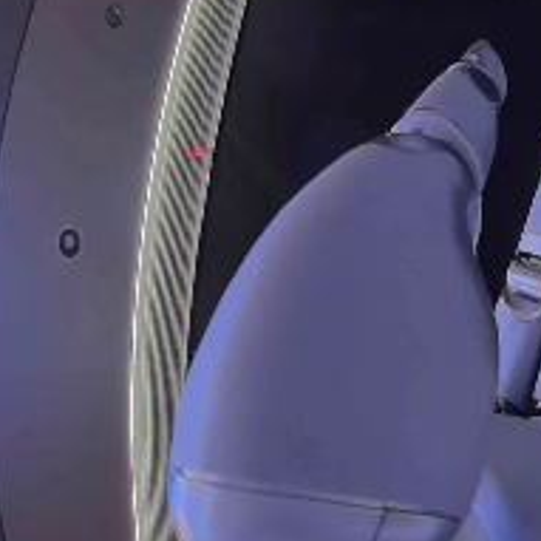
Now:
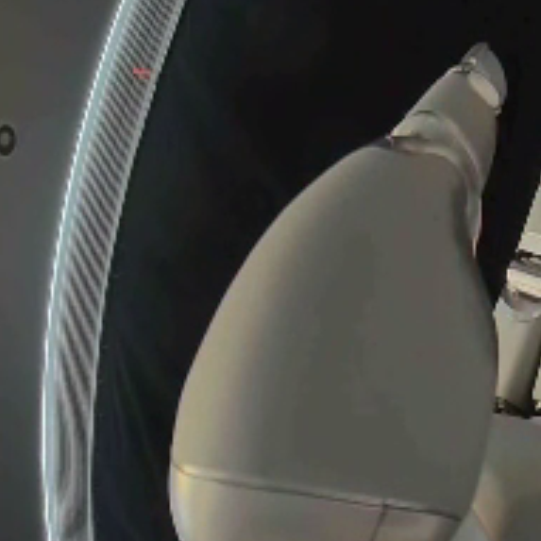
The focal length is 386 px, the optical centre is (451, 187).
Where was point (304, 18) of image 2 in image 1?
[348, 69]
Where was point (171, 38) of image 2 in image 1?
[220, 115]
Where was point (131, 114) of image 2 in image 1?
[191, 197]
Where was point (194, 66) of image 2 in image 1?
[245, 138]
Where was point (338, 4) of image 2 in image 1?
[381, 47]
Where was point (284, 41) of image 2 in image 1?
[332, 96]
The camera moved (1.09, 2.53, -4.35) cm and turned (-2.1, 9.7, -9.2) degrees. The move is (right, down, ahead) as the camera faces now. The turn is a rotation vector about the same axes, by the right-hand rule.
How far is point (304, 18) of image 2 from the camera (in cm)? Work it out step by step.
Same point in image 1: (348, 69)
Lens distortion: too large to triangulate
Depth by eye ≈ 86.7 cm
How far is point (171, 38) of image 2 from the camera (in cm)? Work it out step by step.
Same point in image 1: (220, 115)
Lens distortion: too large to triangulate
Depth by eye ≈ 108.1 cm
